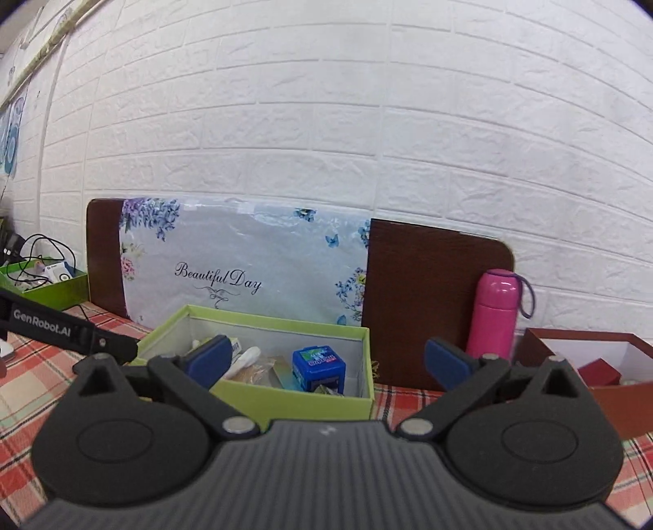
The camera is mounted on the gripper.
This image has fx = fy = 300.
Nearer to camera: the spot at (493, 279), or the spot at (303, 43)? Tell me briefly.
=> the spot at (493, 279)
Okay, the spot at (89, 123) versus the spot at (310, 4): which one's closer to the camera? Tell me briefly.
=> the spot at (310, 4)
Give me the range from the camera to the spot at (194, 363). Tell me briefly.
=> Roughly 94 millimeters from the viewpoint.
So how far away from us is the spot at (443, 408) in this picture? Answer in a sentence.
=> I'd say 62 millimeters.
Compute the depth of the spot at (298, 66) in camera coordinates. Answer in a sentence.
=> The depth is 404 millimeters.
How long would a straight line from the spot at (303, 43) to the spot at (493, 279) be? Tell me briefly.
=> Around 452 millimeters.
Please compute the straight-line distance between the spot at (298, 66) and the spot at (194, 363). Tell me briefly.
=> Somewhere around 464 millimeters.
